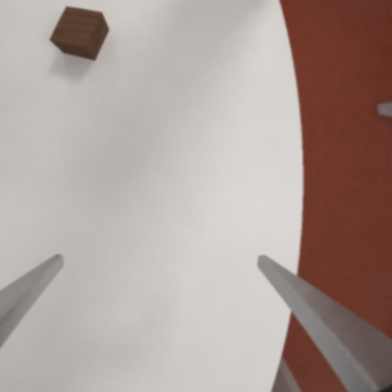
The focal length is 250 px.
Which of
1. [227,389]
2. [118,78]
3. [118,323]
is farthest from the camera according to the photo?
[227,389]

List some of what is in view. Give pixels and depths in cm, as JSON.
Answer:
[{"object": "cube", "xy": [80, 32], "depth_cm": 15.6}]

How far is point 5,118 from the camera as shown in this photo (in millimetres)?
186

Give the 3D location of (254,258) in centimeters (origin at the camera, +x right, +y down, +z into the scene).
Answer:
(6.0, 6.2, 24.5)

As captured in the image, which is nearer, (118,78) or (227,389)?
(118,78)

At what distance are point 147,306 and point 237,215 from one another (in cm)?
12.8

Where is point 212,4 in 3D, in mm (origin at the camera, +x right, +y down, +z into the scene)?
(23, -183, 197)

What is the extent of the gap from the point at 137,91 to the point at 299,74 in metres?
1.123

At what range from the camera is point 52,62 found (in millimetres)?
185

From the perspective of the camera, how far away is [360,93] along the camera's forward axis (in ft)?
3.655

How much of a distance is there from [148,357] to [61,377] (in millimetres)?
136

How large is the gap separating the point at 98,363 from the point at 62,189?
0.710ft

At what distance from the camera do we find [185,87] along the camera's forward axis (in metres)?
0.208

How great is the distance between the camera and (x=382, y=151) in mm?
1191

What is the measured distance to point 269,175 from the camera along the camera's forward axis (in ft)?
0.762

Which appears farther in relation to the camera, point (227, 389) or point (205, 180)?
point (227, 389)

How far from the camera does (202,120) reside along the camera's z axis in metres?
0.215

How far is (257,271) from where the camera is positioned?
24.9 cm
